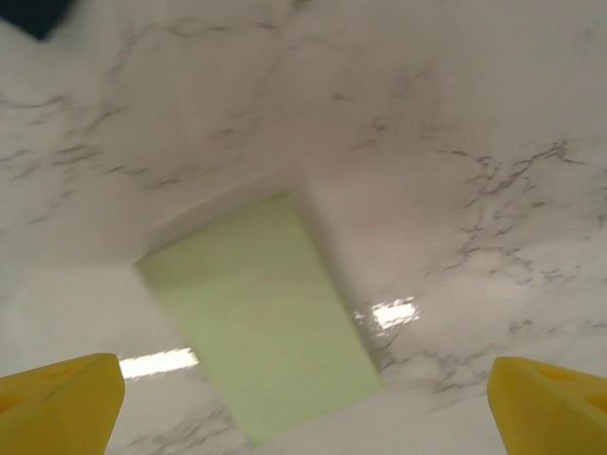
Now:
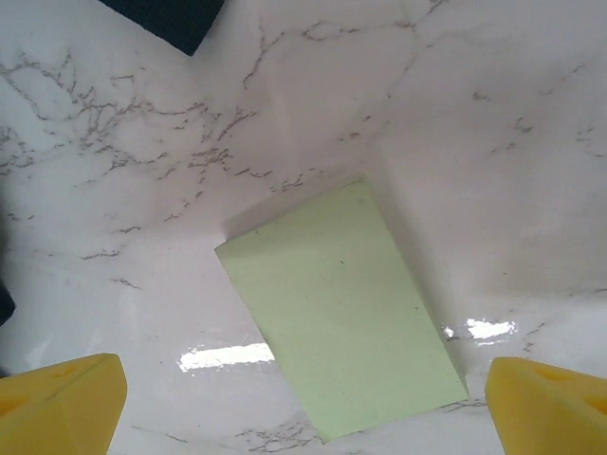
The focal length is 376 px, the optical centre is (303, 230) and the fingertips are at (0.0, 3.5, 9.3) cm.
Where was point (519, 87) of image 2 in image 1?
[373, 90]
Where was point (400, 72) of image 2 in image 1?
[267, 71]
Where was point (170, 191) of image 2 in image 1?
[32, 191]
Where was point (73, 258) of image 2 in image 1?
out of view
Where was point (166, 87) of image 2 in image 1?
[17, 77]
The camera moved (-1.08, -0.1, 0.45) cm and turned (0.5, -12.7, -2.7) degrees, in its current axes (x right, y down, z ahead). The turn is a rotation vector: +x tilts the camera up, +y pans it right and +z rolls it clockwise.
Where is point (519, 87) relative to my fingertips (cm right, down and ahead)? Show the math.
In image 1: (373, 90)
Lens distortion: small
With the camera's turn undone = (373, 90) rotated by (-0.5, 12.7, 2.7) degrees = (471, 90)
Shift in x = 471 - 519 = -48 px
Pixels from centre = 471 - 303 = 168 px
Depth = (focal length * move right - pixels from centre * move ahead) / shift = (376 * (-1.08) - 168 * 0.45) / (-48) = (-406.08 - 75.6) / (-48) = -481.68 / (-48) = 10.0 cm
Right of the camera = (x - centre x) * depth / focal length = (519 - 303) * 10.0 / 376 = 5.7 cm
Down from the camera = (y - centre y) * depth / focal length = (87 - 230) * 10.0 / 376 = -3.8 cm
Offset = (right, down, depth) - fingertips = (5.7, -3.8, 10.0) - (0.0, 3.5, 9.3) = (5.7, -7.3, 0.7) cm
Would closing now pinch that exact spot? no
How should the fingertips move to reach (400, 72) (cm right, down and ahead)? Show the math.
In image 1: (267, 71)
Lens distortion: small
With the camera's turn undone = (267, 71) rotated by (-0.5, 12.7, 2.7) degrees = (358, 74)
Shift in x = 358 - 400 = -42 px
Pixels from centre = 358 - 303 = 55 px
Depth = (focal length * move right - pixels from centre * move ahead) / shift = (376 * (-1.08) - 55 * 0.45) / (-42) = (-406.08 - 24.75) / (-42) = -430.83 / (-42) = 10.3 cm
Right of the camera = (x - centre x) * depth / focal length = (400 - 303) * 10.3 / 376 = 2.7 cm
Down from the camera = (y - centre y) * depth / focal length = (72 - 230) * 10.3 / 376 = -4.3 cm
Offset = (right, down, depth) - fingertips = (2.7, -4.3, 10.3) - (0.0, 3.5, 9.3) = (2.7, -7.8, 1.0) cm
Would closing now pinch that exact spot? no
